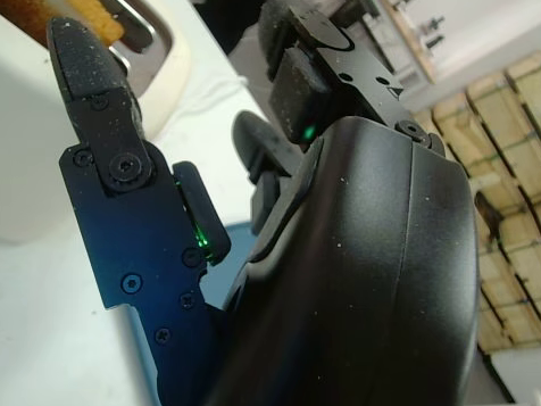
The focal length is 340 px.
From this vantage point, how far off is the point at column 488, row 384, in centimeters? 318.5
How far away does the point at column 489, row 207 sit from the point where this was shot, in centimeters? 290.3
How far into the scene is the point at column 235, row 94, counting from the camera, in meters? 0.575
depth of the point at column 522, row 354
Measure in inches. 124.7
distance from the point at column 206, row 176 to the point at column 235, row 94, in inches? 8.1
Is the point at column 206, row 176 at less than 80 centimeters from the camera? yes
